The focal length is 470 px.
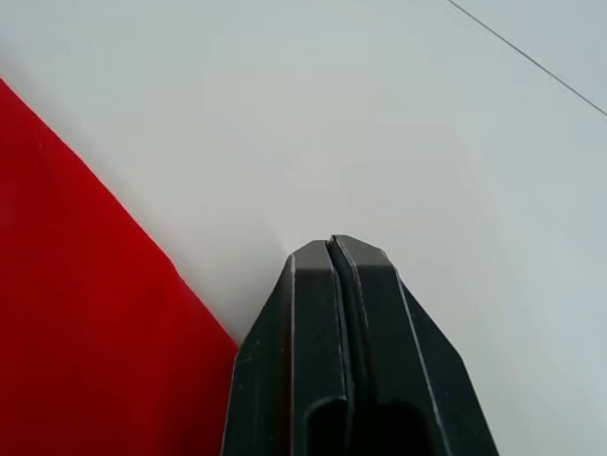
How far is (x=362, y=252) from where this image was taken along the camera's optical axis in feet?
0.257

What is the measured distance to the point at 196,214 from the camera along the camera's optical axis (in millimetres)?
115

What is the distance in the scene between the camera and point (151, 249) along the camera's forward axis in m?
0.101

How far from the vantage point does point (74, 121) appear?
0.122m

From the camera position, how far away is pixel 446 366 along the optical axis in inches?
2.39

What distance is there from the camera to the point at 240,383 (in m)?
0.060

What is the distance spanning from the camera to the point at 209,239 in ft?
0.369

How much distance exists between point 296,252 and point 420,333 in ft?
0.084

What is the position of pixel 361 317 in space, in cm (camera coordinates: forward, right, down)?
(6.4, 0.8, 1.2)

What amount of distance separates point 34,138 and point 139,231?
3.5cm

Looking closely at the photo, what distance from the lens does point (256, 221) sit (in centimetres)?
11.8

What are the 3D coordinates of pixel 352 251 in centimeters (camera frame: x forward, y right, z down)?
(7.9, 0.8, 0.4)

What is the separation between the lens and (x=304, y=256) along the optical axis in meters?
0.079

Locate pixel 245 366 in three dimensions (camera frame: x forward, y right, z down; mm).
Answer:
(62, -8, 19)
